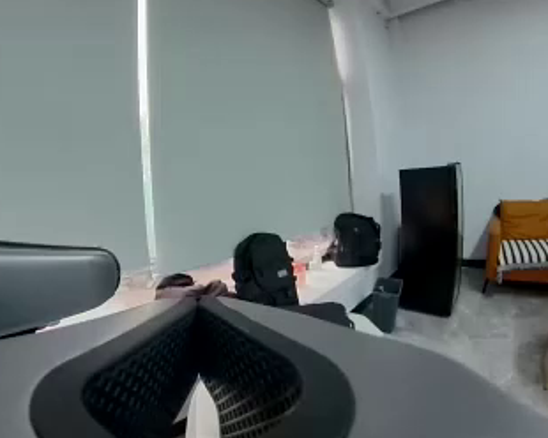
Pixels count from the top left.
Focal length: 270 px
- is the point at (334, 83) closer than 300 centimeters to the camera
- yes
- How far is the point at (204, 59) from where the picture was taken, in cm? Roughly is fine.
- roughly 111 centimeters
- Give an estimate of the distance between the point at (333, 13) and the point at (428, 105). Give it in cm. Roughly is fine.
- roughly 138 centimeters
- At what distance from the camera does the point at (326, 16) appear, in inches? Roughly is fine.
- roughly 77 inches
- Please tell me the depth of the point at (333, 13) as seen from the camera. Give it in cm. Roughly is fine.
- roughly 201 centimeters
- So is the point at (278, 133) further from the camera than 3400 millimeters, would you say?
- no
